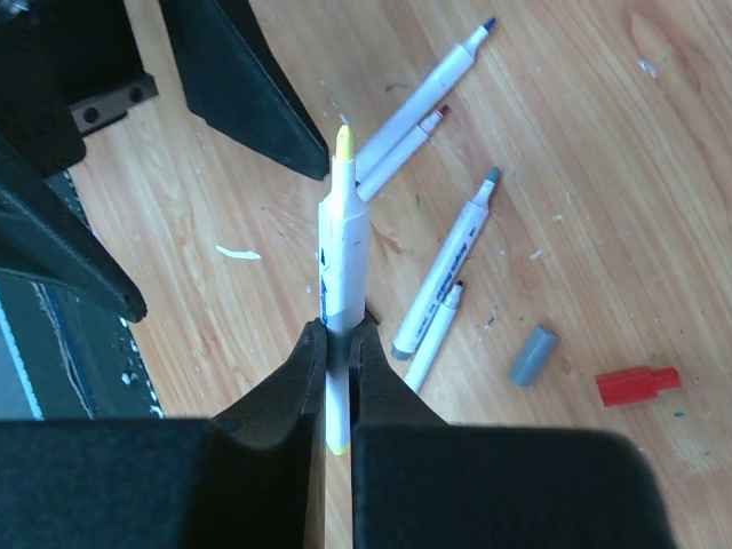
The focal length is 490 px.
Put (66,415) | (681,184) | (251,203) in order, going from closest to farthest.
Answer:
(681,184), (251,203), (66,415)

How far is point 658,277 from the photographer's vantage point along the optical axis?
22.6 cm

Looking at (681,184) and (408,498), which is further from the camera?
(681,184)

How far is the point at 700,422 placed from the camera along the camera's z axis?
22.3 centimetres

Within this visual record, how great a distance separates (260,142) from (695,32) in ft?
0.643

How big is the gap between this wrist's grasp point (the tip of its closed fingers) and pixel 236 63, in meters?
0.098

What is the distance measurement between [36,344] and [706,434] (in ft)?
1.469

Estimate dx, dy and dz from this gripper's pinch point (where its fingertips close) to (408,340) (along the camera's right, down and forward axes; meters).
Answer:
(0.029, 0.017, 0.115)

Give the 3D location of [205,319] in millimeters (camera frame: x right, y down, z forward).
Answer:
(-106, 30, 325)

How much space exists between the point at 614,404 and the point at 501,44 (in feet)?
0.598

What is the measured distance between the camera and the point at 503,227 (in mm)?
250

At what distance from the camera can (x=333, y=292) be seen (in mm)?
129

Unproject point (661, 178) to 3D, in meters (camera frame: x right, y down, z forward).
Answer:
(0.135, -0.044, 0.223)

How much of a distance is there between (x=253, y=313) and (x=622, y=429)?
0.704 feet

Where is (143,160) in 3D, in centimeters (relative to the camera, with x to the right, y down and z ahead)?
(-15.3, -7.9, 33.7)

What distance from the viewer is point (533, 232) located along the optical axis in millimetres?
245

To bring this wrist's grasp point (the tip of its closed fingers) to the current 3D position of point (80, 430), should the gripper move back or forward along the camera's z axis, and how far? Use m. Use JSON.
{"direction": "back", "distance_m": 0.116}

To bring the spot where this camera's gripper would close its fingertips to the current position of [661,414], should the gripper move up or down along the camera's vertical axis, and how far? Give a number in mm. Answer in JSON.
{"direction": "down", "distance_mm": 47}

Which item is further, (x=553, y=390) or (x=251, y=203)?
(x=251, y=203)

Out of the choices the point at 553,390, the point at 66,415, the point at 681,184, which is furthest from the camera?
the point at 66,415

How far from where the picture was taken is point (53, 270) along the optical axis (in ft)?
0.450

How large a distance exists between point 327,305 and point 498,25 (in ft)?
0.623

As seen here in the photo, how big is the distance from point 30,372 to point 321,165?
356mm

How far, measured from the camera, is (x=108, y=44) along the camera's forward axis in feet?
0.595

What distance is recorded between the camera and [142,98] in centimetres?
19.5

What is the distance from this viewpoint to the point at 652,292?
227mm

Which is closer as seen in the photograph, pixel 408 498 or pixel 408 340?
pixel 408 498
